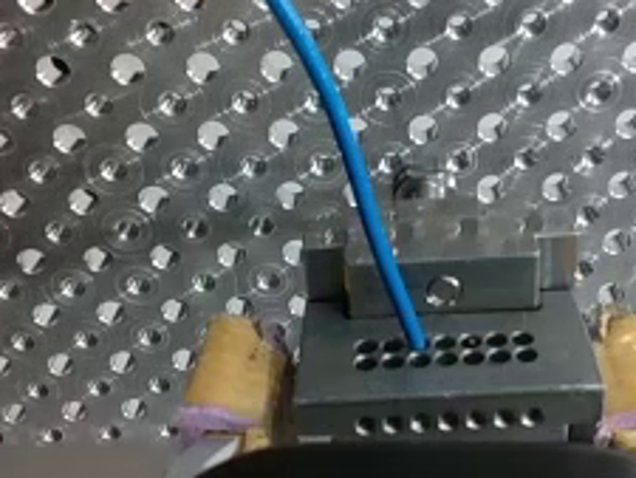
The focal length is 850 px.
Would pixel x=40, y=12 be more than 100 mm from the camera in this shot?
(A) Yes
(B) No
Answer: (A) Yes
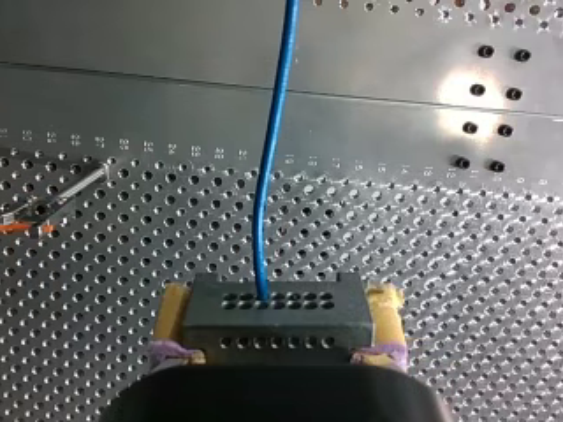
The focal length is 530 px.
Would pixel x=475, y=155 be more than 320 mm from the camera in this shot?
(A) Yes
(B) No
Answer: (A) Yes
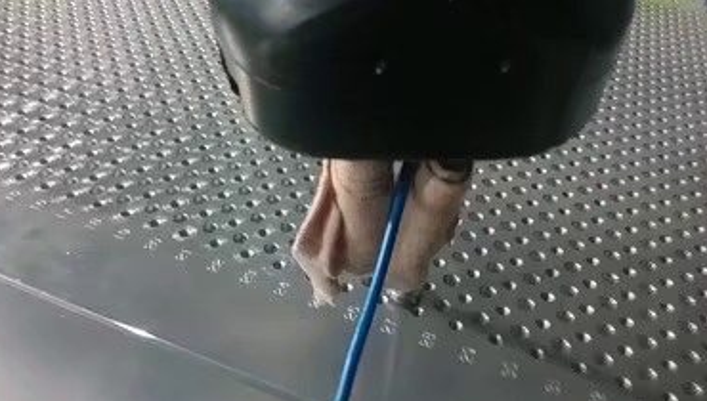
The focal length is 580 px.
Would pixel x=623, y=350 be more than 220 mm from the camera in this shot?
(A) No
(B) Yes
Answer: (B) Yes
